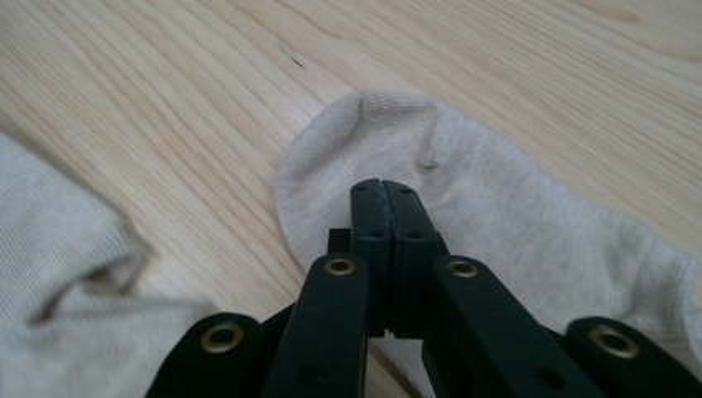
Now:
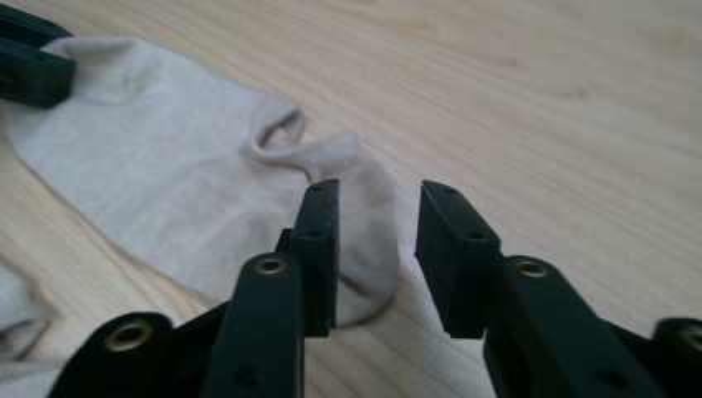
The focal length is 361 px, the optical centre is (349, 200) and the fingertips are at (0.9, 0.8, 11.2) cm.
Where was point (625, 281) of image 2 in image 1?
out of view
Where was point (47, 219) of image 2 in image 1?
[132, 152]
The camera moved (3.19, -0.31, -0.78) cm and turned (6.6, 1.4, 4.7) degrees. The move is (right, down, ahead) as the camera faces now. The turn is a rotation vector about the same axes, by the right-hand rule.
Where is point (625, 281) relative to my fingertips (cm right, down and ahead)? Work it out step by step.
Same point in image 1: out of view, so can't triangulate
Depth by eye ≈ 11.9 cm
Right of the camera = (x − centre x) × depth ÷ focal length = (625 − 349) × 11.9 ÷ 361 = 9.1 cm
Down from the camera = (y − centre y) × depth ÷ focal length = (281 − 200) × 11.9 ÷ 361 = 2.7 cm
From the fingertips = (right, down, depth) − fingertips = (9.1, 2.7, 11.9) − (0.9, 0.8, 11.2) = (8.2, 1.9, 0.7) cm
If I closed now, would that point be between the fingertips? no
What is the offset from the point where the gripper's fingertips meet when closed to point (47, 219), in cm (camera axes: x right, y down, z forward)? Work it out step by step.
Same point in image 1: (132, 152)
Lens distortion: small
With the camera's turn undone = (132, 152) rotated by (-6.6, -1.4, -4.7) degrees = (120, 212)
Disparity in x = 120 − 47 = 73 px
Pixels from centre = 120 − 349 = -229 px
Depth = (focal length × move right − pixels from centre × move ahead) ÷ disparity = (361 × 3.19 − (-229) × (-0.78)) ÷ 73 = (1151.59 − 178.62) ÷ 73 = 972.97 ÷ 73 = 13.3 cm
Right of the camera ≈ -11.3 cm
Down from the camera ≈ 0.7 cm
From the fingertips = (right, down, depth) − fingertips = (-11.3, 0.7, 13.3) − (0.9, 0.8, 11.2) = (-12.2, -0.1, 2.1) cm
If I closed now, would that point be between the fingertips? no
